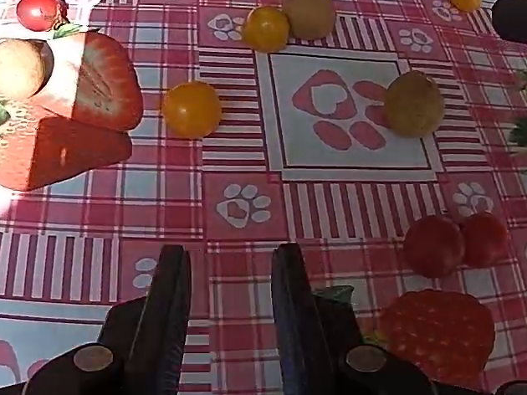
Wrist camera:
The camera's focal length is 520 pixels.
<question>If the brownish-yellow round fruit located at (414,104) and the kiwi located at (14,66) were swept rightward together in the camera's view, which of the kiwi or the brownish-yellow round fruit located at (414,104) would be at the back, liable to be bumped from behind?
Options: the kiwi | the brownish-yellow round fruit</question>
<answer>the kiwi</answer>
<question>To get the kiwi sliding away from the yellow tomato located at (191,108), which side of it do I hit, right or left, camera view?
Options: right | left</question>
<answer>right</answer>
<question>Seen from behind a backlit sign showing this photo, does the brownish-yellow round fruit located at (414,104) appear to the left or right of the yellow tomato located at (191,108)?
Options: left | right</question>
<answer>left</answer>
